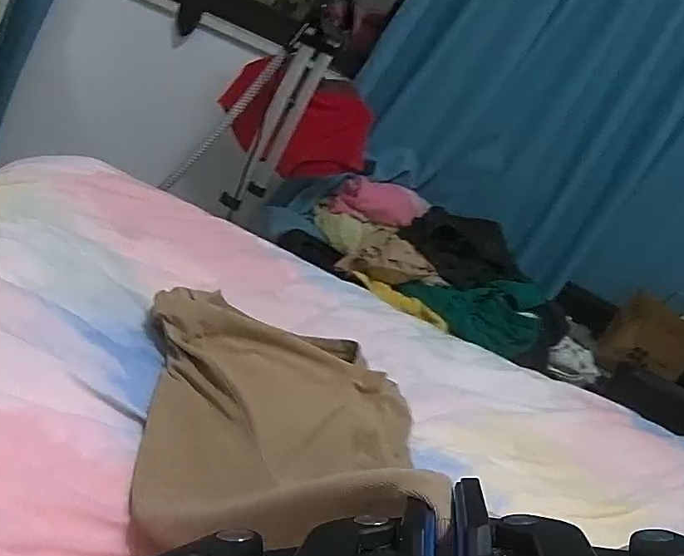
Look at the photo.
Of the spot at pixel (472, 305) and the spot at pixel (327, 16), the more remote from the camera is the spot at pixel (472, 305).
A string stretched from the spot at pixel (164, 200) to the spot at pixel (472, 305) would measure 1.0 metres.
The distance separating the spot at pixel (212, 404) and the spot at pixel (91, 46) is roughly 1.8 metres.
The spot at pixel (91, 46) is at a depth of 1.9 metres.
From the viewpoint of this photo, the spot at pixel (311, 428) is 0.6 metres away.
A straight line from the spot at pixel (311, 428) to the spot at pixel (365, 34) would be 1.6 metres long.
The spot at pixel (365, 34) is at a depth of 1.8 metres.
